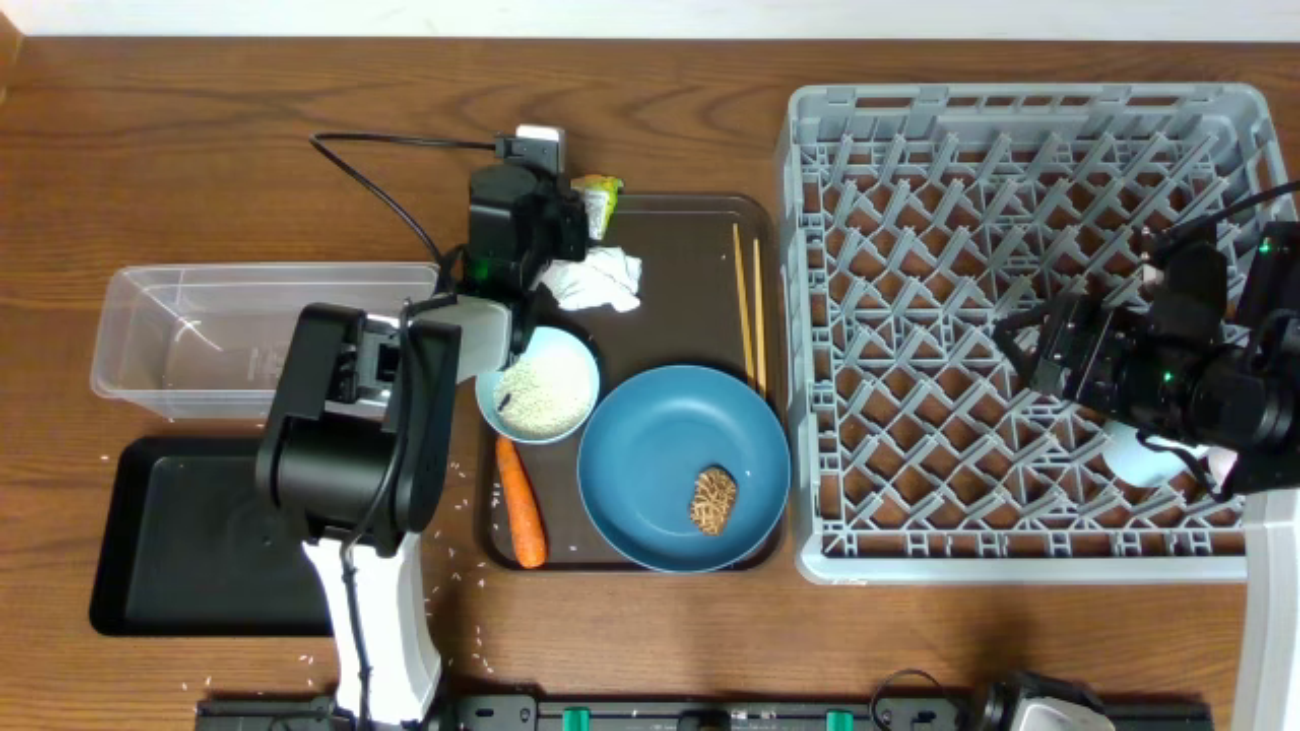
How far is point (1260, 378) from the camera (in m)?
0.447
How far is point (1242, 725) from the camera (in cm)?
42.2
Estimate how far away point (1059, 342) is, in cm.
58.5
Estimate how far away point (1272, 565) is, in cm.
42.3
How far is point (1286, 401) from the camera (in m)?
0.426
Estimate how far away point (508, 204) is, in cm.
74.6
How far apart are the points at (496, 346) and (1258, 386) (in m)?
0.500
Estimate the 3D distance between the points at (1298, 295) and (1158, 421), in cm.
11.1
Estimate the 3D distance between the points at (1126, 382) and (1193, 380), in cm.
4.6
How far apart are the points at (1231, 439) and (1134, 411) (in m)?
0.125
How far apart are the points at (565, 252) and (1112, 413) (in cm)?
51.4
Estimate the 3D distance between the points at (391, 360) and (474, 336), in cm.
11.3
